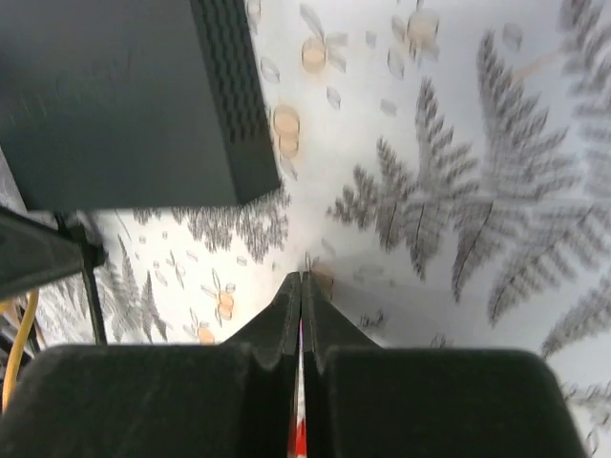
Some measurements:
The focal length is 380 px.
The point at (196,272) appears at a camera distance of 19 centimeters.
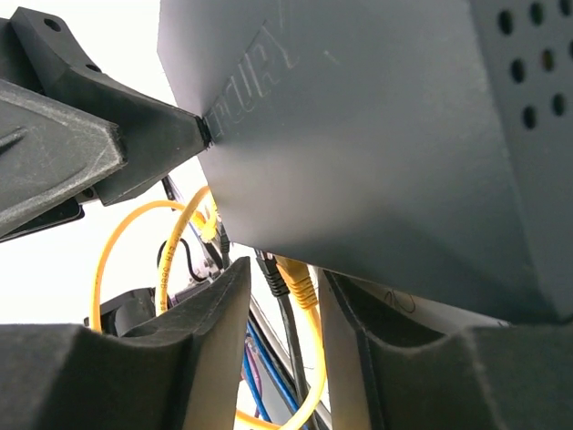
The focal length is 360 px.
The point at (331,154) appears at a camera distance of 7 centimeters.
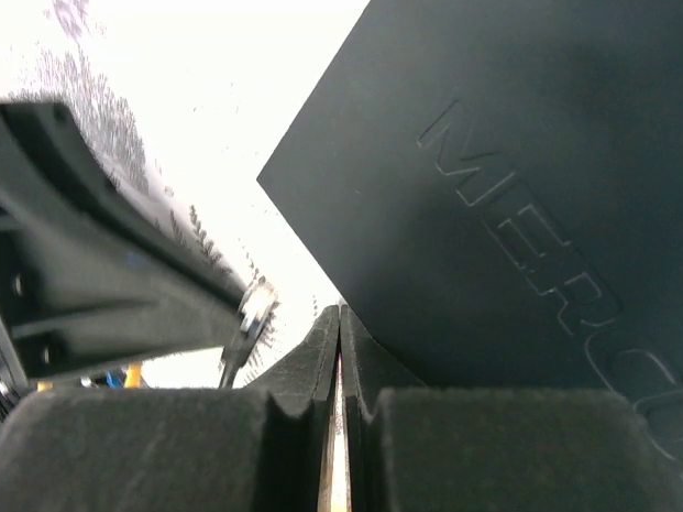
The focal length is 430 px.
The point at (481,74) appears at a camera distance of 8 centimeters.
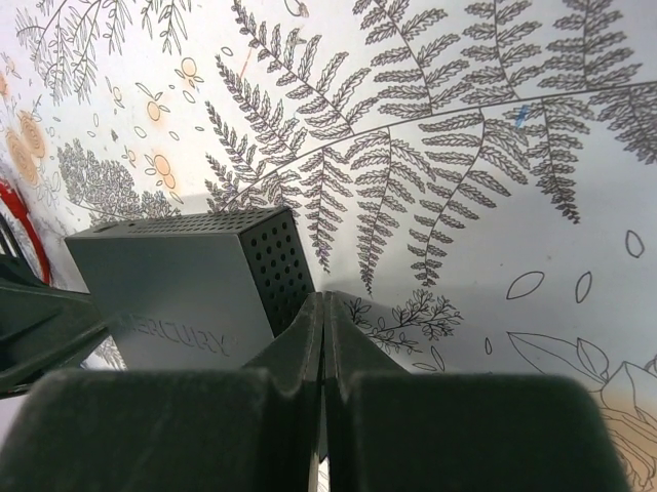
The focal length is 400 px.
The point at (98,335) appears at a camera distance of 26 centimeters.
